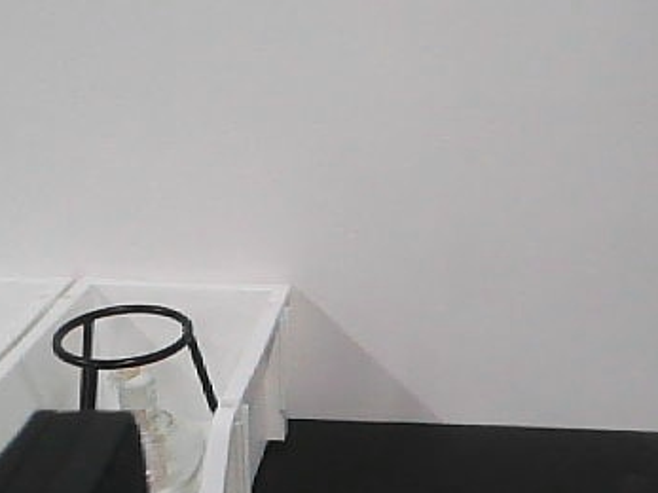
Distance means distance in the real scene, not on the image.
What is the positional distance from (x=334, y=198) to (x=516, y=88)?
149mm

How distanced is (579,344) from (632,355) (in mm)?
40

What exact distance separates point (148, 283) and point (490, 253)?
0.823 feet

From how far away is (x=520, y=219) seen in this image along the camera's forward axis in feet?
2.151

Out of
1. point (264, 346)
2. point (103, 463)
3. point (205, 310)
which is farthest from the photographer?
point (205, 310)

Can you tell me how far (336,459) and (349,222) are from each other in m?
0.170

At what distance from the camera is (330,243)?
68.0cm

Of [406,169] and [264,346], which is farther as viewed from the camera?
[406,169]

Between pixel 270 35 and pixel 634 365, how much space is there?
1.164ft

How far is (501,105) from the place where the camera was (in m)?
0.630

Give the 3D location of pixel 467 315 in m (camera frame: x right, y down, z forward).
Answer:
(0.102, 0.051, 0.686)

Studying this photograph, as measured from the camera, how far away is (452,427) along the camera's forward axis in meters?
0.713

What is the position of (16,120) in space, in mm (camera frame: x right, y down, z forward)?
(-215, -88, 675)

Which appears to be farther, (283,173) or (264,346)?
(283,173)

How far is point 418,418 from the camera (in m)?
0.721

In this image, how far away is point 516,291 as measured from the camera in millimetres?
675

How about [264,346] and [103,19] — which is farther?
[103,19]

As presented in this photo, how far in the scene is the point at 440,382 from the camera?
2.324ft

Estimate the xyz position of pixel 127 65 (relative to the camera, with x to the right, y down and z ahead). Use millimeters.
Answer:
(-135, -123, 652)

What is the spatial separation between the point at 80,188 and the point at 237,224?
0.113 meters

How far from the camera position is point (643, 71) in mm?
611

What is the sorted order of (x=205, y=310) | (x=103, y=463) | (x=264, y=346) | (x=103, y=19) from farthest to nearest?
(x=205, y=310) > (x=103, y=19) > (x=264, y=346) > (x=103, y=463)

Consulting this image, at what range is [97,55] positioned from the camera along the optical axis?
652mm
